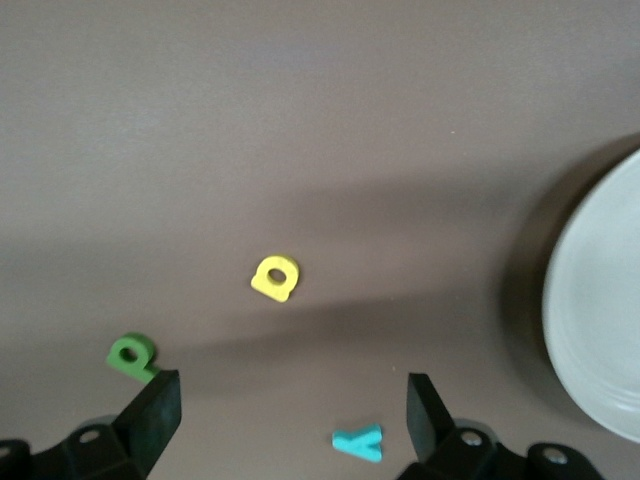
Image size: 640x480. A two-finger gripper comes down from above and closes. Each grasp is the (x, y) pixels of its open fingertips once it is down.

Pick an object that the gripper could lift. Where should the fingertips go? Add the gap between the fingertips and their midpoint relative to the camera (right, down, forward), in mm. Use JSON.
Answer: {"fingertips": [[105, 326], [166, 378]], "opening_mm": 51, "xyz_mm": [-119, 72, 247]}

